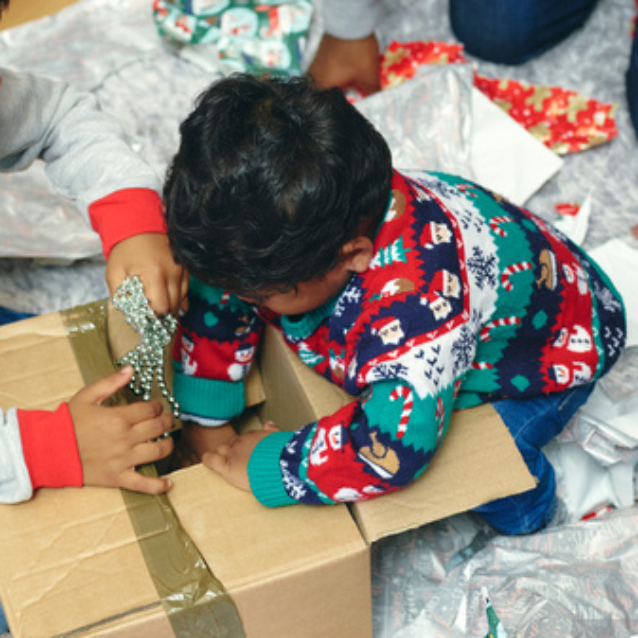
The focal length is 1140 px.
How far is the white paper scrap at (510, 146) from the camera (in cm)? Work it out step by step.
Edge pixels: (471, 90), (561, 166)
Real size ≈ 14.0 cm
Size in pixels = √((561 − 471)² + (166 − 90)²) = 118 px
Distance from the camera = focal length × real size ÷ size in pixels = 1140 × 14.0 ÷ 118 = 135.3 cm
